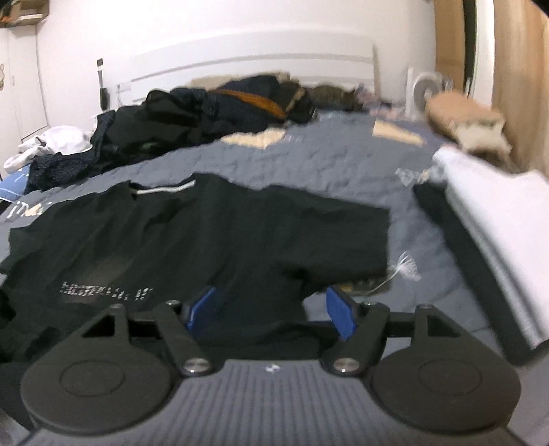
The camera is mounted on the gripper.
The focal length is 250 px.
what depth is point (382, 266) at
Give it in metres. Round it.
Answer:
0.26m
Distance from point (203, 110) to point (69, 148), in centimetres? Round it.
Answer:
73cm
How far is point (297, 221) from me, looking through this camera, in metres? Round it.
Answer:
0.37m
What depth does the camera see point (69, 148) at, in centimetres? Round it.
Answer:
88cm
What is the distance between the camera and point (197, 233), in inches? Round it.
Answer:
14in
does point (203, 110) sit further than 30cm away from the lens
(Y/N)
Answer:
Y
